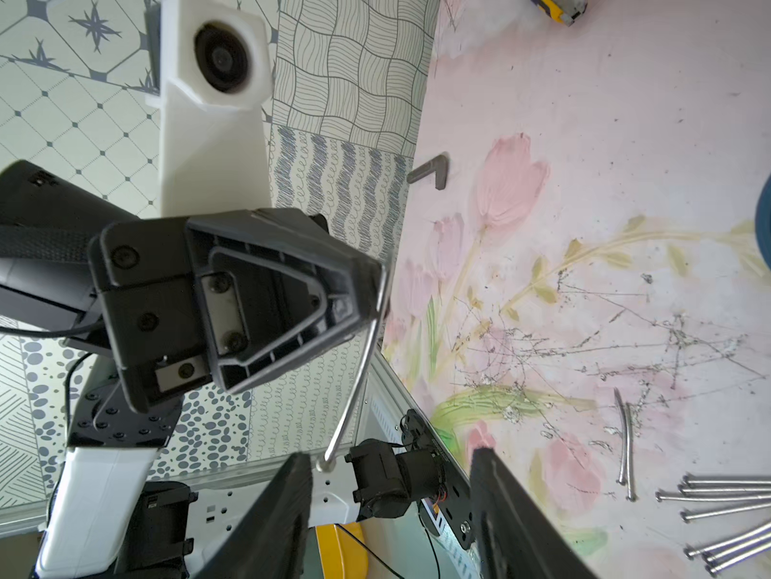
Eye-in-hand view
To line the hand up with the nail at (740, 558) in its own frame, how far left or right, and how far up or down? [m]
0.235 metres to the right, 0.163 metres down

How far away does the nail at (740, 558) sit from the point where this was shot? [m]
0.217 metres

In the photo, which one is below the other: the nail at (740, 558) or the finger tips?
the nail at (740, 558)

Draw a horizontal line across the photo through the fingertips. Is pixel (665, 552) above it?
no

